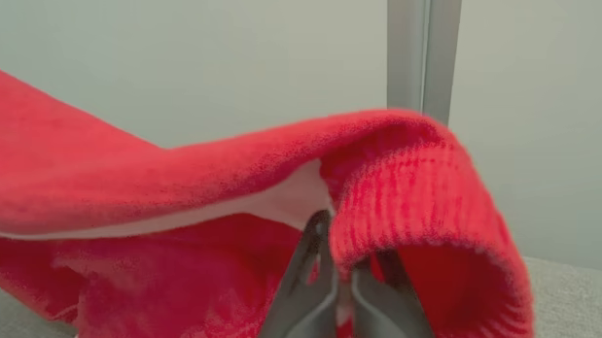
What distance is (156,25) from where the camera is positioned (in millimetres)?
602

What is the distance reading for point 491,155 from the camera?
52.5 centimetres

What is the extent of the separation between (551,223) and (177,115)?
1.612 feet

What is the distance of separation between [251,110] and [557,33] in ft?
1.15

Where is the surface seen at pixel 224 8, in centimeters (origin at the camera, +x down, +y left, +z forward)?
(-18.2, 8.7, 55.3)

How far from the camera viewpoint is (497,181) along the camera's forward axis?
0.54 meters

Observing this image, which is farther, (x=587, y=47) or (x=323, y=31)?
(x=323, y=31)

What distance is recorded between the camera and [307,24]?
523 millimetres

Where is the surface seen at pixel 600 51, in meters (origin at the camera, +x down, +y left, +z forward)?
(-0.108, -0.275, 0.428)

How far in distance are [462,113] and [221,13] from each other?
293 mm

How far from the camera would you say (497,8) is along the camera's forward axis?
17.63 inches

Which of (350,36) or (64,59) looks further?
(64,59)

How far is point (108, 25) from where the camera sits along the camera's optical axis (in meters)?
0.63

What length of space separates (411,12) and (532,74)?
13.4 cm

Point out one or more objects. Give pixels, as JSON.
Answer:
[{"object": "ribbed waistband", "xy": [426, 197]}, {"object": "garment", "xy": [144, 294]}]

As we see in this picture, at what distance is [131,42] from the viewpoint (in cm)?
63.0

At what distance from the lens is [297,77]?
22.05 inches

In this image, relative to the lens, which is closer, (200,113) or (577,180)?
(577,180)
